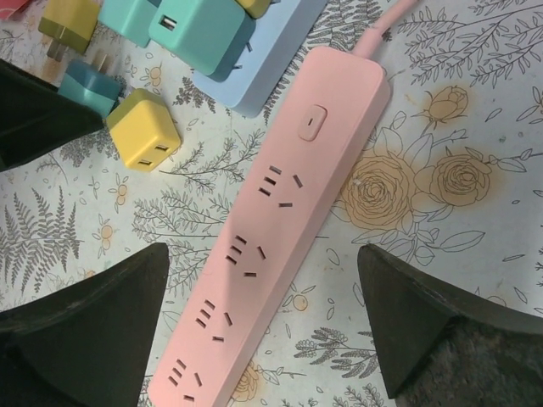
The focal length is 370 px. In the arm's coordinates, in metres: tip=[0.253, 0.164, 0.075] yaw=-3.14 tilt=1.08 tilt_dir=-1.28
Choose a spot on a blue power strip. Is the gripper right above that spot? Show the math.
Blue power strip: at (242, 92)
Spot straight below the gripper: (323, 253)
Offset right in the image ~ -0.037 m
Offset up in the image ~ 0.094 m
Image right, in the arm's axes = (cos(yaw), sin(yaw)) = (cos(-3.14), sin(-3.14)) = (-1.000, -0.002)
Image up, in the arm's axes = (-sin(yaw), cos(yaw)) = (0.002, -1.000)
Move = offset right * image right + offset up * image up = -0.037 * (-1.000, -0.002) + 0.094 * (0.002, -1.000) = (0.037, -0.094) m
Goal = tip + move = (0.253, 0.164) + (0.037, -0.094) = (0.290, 0.070) m
Distance to move = sqrt(0.037**2 + (-0.094)**2) = 0.101 m
Lined up (within 0.02 m)? 0.101 >= 0.02, so no
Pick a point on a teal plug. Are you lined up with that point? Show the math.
Teal plug: at (202, 29)
Spot straight below the gripper: (323, 253)
Offset right in the image ~ -0.039 m
Offset up in the image ~ 0.114 m
Image right, in the arm's axes = (cos(yaw), sin(yaw)) = (cos(-3.14), sin(-3.14)) = (-1.000, -0.002)
Image up, in the arm's axes = (-sin(yaw), cos(yaw)) = (0.002, -1.000)
Move = offset right * image right + offset up * image up = -0.039 * (-1.000, -0.002) + 0.114 * (0.002, -1.000) = (0.039, -0.114) m
Goal = tip + move = (0.253, 0.164) + (0.039, -0.114) = (0.292, 0.050) m
Distance to move = sqrt(0.039**2 + (-0.114)**2) = 0.120 m
Lined up (within 0.02 m)? 0.120 >= 0.02, so no
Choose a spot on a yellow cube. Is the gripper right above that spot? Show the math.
Yellow cube: at (145, 136)
Spot straight below the gripper: (323, 253)
Offset right in the image ~ -0.114 m
Offset up in the image ~ 0.080 m
Image right, in the arm's axes = (cos(yaw), sin(yaw)) = (cos(-3.14), sin(-3.14)) = (-1.000, -0.002)
Image up, in the arm's axes = (-sin(yaw), cos(yaw)) = (0.002, -1.000)
Move = offset right * image right + offset up * image up = -0.114 * (-1.000, -0.002) + 0.080 * (0.002, -1.000) = (0.114, -0.080) m
Goal = tip + move = (0.253, 0.164) + (0.114, -0.080) = (0.367, 0.084) m
Distance to move = sqrt(0.114**2 + (-0.080)**2) = 0.139 m
Lined up (within 0.02 m)? 0.139 >= 0.02, so no
